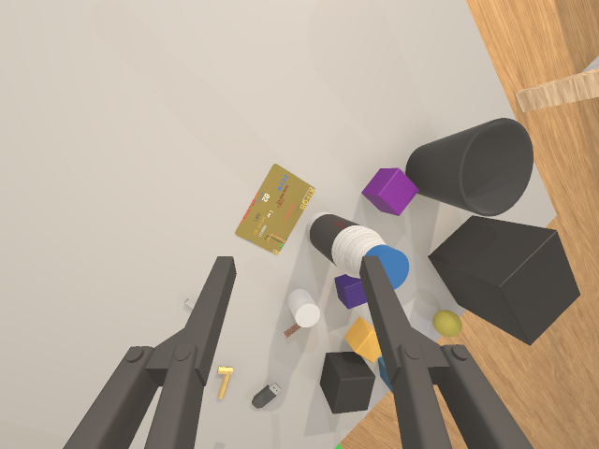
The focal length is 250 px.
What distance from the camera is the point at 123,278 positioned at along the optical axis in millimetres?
243

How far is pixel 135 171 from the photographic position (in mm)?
229

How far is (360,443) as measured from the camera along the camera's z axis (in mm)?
1371

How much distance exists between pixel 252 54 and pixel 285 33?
0.129 feet

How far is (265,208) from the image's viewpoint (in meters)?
0.27

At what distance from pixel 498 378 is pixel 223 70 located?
7.241ft

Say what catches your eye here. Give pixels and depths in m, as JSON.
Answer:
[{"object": "hex key", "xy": [225, 381], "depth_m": 0.287}, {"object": "cylinder", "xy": [303, 308], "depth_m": 0.263}, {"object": "cup", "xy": [484, 167], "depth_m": 0.277}, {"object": "block", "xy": [350, 291], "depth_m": 0.283}, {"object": "bottle", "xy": [353, 246], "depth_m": 0.191}, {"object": "cube", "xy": [390, 191], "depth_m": 0.263}]

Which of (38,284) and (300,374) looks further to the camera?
(300,374)

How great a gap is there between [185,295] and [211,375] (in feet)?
0.34

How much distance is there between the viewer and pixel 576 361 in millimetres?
1799

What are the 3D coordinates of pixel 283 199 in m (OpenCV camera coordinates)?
(-0.018, -0.027, 0.270)

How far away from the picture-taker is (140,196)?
0.23 meters

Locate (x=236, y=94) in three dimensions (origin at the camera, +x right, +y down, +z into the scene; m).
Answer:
(-0.060, -0.123, 0.239)

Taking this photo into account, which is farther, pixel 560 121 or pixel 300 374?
pixel 560 121

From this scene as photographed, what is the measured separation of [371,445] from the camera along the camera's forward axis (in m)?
1.40

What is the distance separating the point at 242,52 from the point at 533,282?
37.2cm

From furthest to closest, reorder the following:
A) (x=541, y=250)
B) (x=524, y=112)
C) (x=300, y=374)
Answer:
(x=524, y=112), (x=300, y=374), (x=541, y=250)

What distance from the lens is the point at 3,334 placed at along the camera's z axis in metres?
0.23
